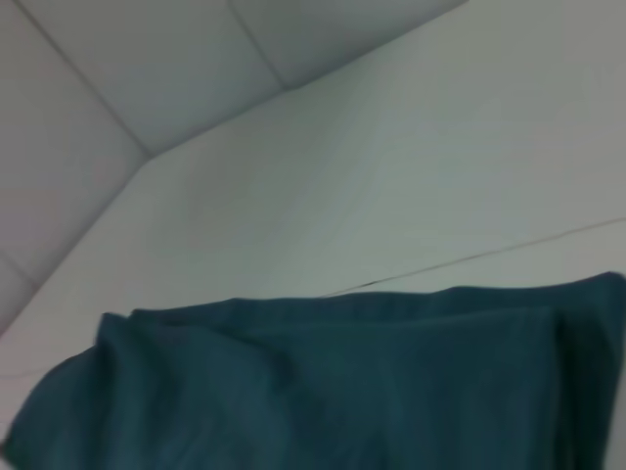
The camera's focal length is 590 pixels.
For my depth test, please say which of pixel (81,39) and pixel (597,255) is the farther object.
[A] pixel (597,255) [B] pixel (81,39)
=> B
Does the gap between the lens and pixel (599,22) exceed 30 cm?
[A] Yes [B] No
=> A
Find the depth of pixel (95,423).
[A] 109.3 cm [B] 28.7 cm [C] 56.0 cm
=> C
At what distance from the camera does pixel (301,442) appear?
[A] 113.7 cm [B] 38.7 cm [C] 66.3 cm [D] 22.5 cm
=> B
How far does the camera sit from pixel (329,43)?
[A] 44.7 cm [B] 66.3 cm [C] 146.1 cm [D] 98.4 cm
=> D
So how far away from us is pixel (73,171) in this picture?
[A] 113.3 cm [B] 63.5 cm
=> A
